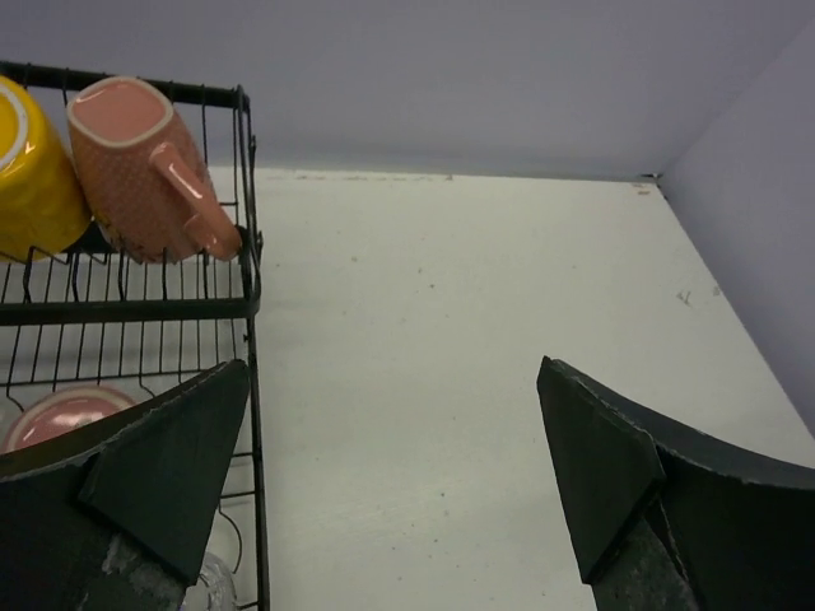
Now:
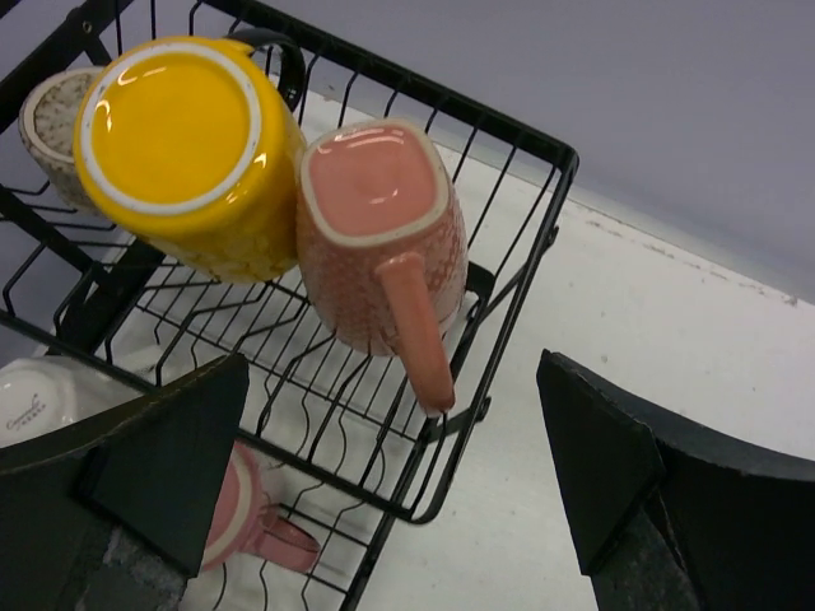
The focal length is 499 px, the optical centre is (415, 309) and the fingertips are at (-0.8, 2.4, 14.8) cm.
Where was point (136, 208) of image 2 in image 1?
out of view
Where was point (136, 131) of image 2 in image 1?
out of view
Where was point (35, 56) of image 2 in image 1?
out of view
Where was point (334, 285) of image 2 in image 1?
[127, 187]
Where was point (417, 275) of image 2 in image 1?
[177, 157]
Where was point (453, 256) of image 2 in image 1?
[199, 163]
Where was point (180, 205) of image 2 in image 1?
out of view
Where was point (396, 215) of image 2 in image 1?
[146, 122]
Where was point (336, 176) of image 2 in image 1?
[95, 112]
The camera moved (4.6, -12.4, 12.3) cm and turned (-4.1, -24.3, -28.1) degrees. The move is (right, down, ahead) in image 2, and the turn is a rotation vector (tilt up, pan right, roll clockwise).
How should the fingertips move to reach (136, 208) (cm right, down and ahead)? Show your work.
Match in image 1: out of view, so can't triangulate
Depth ≈ 18.1 cm
Right of the camera = (x − centre x) × depth / focal length = (136 − 415) × 18.1 / 499 = -10.1 cm
Down from the camera = (y − centre y) × depth / focal length = (208 − 309) × 18.1 / 499 = -3.7 cm
Offset = (right, down, depth) − fingertips = (-10.1, -3.7, 18.1) − (-0.8, 2.4, 14.8) = (-9.3, -6.1, 3.3) cm
Would the fingertips close on that exact spot? no
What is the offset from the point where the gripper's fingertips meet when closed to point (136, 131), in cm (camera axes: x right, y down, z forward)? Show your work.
Match in image 1: out of view, so can't triangulate
Depth ≈ 18.9 cm
Right of the camera = (x − centre x) × depth / focal length = (136 − 415) × 18.9 / 499 = -10.6 cm
Down from the camera = (y − centre y) × depth / focal length = (131 − 309) × 18.9 / 499 = -6.7 cm
Offset = (right, down, depth) − fingertips = (-10.6, -6.7, 18.9) − (-0.8, 2.4, 14.8) = (-9.8, -9.1, 4.1) cm
Would the fingertips close on that exact spot? no
